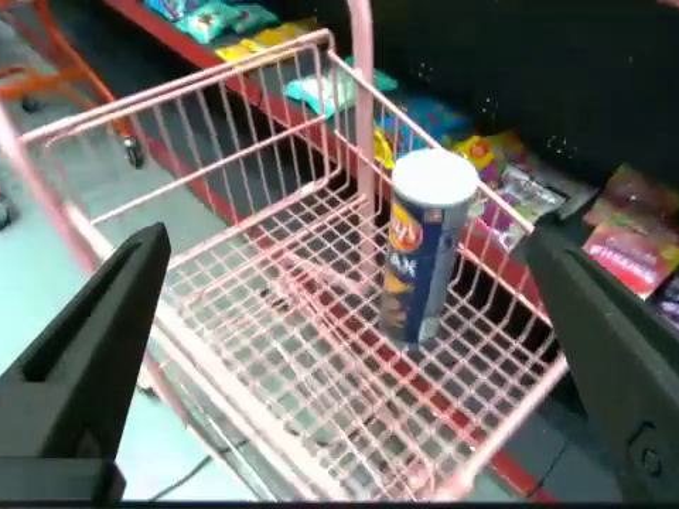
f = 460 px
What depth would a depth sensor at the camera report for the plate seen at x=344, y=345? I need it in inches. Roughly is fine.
Not found.
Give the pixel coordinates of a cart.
x=204, y=212
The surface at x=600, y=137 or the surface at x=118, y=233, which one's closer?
surface at x=600, y=137
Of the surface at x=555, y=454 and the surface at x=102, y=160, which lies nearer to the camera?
surface at x=555, y=454
